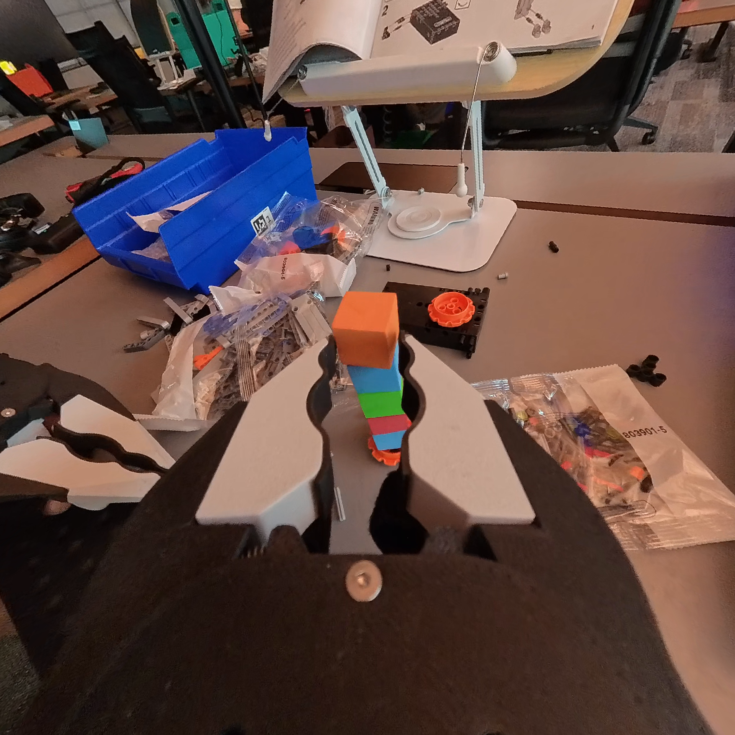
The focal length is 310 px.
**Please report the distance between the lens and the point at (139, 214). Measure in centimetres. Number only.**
48.3

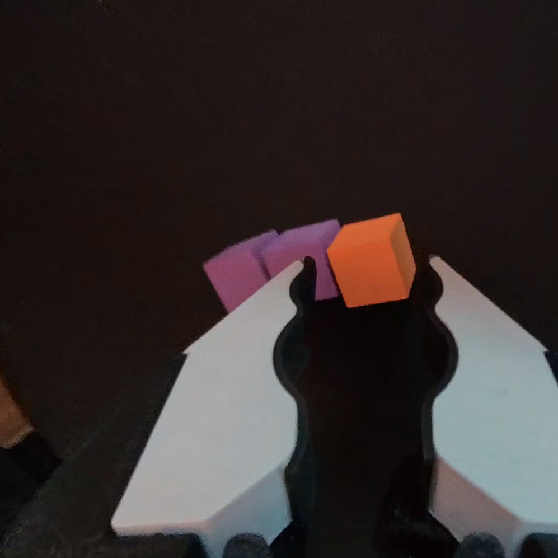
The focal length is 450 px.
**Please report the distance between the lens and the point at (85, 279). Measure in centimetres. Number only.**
27.2

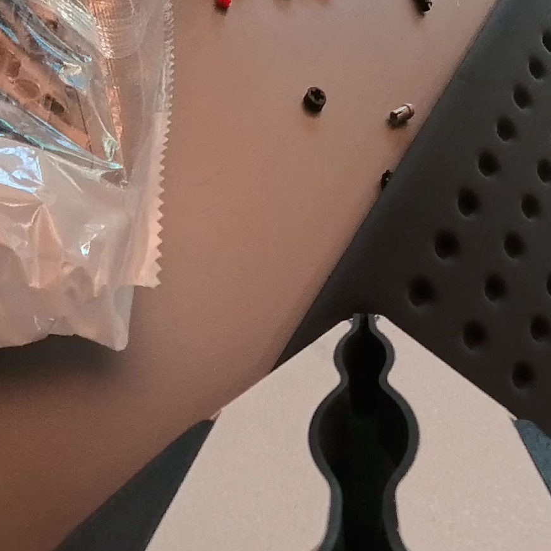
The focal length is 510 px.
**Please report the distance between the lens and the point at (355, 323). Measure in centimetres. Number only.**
12.4

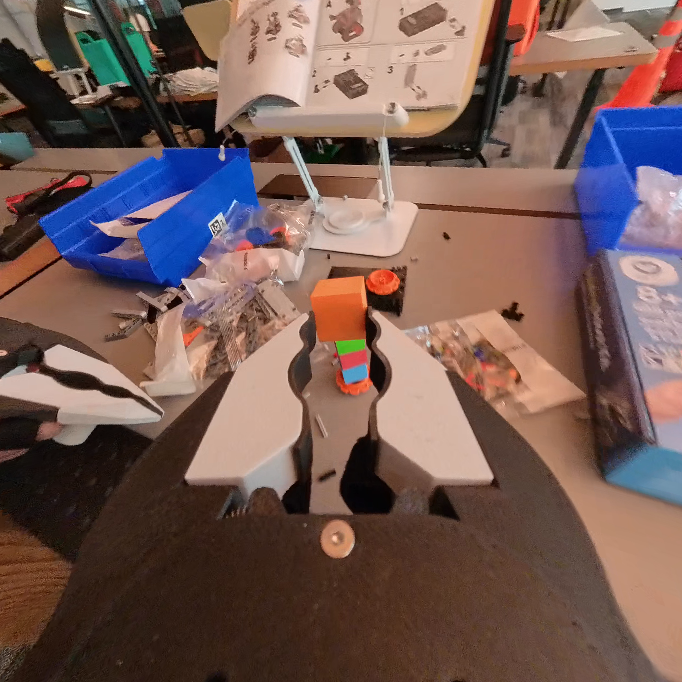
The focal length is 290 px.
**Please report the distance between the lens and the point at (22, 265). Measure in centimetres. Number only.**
52.0

